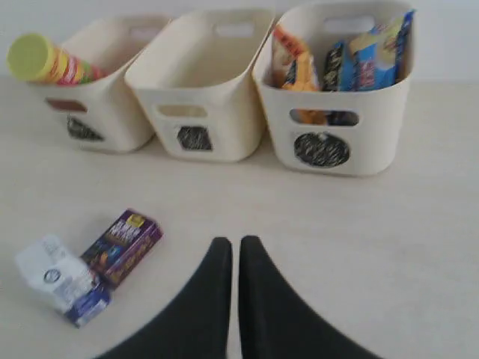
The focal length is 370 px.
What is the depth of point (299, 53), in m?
0.48
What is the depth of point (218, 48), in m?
0.66
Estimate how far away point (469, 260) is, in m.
0.37
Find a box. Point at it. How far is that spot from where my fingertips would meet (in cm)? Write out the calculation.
Where the fingertips would meet: pixel (236, 261), depth ≈ 12.0 cm
Box: pixel (120, 248), depth ≈ 43.2 cm
Ahead = object depth - fingertip depth = 43.2 - 12.0 = 31.2 cm
Right of the fingertips ≈ -13.6 cm
Down from the fingertips ≈ 6.7 cm
Straight-line distance = √(ahead² + right² + down²) = √(31.2² + (-13.6)² + 6.7²) = 34.7 cm
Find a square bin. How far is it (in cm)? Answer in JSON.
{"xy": [190, 80], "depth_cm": 65.6}
